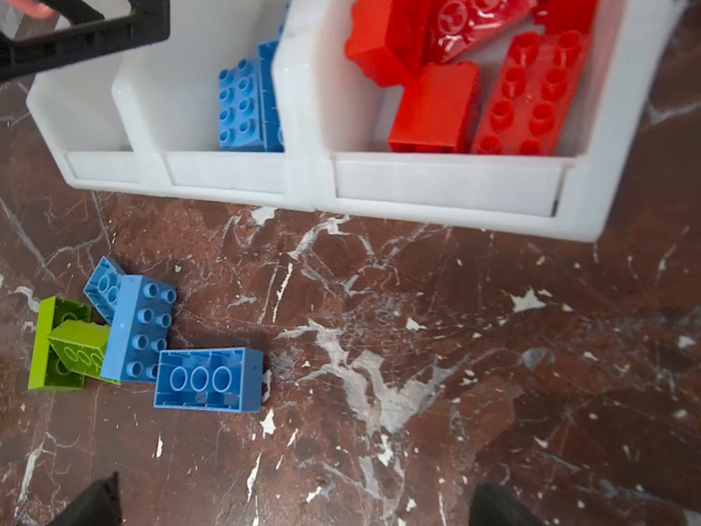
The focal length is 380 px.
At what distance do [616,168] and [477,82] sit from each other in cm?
7.3

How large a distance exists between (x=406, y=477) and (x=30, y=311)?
1.166ft

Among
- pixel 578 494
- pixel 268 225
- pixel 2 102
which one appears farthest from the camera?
pixel 2 102

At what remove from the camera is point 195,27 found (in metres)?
0.246

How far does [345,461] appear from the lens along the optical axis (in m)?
0.189

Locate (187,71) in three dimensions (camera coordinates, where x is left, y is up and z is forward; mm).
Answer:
(109, 118, 245)

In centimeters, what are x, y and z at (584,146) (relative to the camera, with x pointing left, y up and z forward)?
(-8.0, 3.8, 15.2)

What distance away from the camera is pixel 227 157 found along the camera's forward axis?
212 millimetres

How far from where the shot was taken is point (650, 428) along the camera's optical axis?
0.523ft

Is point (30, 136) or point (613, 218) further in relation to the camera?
point (30, 136)

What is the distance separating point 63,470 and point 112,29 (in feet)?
0.934

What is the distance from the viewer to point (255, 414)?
21.3 cm

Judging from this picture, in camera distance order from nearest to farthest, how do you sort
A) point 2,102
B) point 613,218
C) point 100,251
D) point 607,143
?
1. point 607,143
2. point 613,218
3. point 100,251
4. point 2,102

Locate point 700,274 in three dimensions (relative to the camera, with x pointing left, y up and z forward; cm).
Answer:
(-13.0, -0.5, 16.9)

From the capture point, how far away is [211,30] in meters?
0.259

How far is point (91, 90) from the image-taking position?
0.297 metres

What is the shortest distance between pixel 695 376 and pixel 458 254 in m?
0.093

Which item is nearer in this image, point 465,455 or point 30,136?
point 465,455

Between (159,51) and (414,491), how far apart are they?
10.44 inches

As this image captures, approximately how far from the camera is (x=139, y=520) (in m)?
0.217

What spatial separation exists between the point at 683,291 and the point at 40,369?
1.186 ft

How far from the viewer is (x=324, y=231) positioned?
9.11 inches

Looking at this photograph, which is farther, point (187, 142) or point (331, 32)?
point (187, 142)
